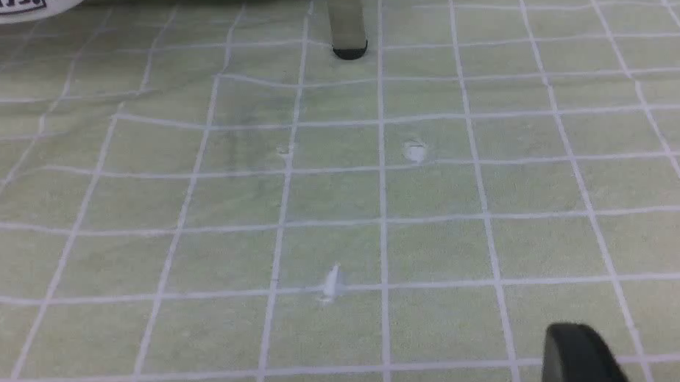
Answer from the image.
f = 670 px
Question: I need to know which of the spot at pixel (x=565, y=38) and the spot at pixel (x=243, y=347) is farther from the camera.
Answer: The spot at pixel (x=565, y=38).

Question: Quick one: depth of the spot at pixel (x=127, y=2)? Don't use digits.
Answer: Forty-nine centimetres.

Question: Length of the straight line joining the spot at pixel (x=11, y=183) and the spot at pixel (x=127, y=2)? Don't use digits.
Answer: Twenty centimetres.

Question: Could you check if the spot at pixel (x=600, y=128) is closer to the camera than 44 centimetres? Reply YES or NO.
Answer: YES.

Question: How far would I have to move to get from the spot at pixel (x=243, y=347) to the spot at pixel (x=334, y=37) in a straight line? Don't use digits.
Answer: Twenty-two centimetres.

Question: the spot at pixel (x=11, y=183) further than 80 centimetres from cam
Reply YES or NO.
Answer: NO.

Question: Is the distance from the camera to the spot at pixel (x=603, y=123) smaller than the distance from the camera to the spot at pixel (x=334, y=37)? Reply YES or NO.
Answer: YES.

